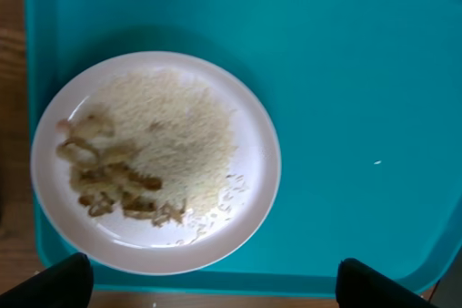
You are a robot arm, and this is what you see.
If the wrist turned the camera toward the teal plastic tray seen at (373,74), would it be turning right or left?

Right

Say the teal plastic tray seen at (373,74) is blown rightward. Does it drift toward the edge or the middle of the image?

The edge

